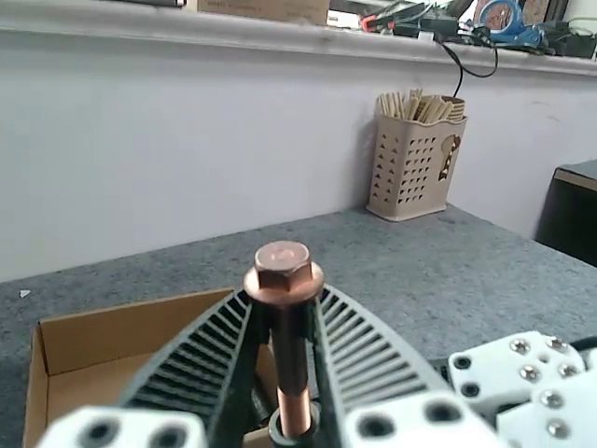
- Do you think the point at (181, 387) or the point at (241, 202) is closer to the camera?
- The point at (181, 387)
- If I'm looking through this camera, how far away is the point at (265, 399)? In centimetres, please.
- 30.9 cm
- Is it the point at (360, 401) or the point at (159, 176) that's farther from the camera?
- The point at (159, 176)
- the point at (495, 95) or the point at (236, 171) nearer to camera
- The point at (236, 171)
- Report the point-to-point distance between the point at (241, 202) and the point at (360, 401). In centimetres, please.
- 48.0 cm
